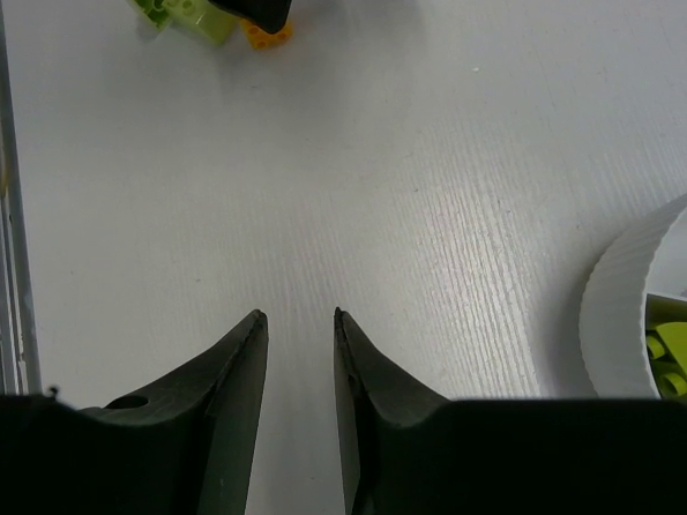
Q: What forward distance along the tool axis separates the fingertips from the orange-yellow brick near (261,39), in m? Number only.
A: 0.253
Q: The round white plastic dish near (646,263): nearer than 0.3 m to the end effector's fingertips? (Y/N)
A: Y
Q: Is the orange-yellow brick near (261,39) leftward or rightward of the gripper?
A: left
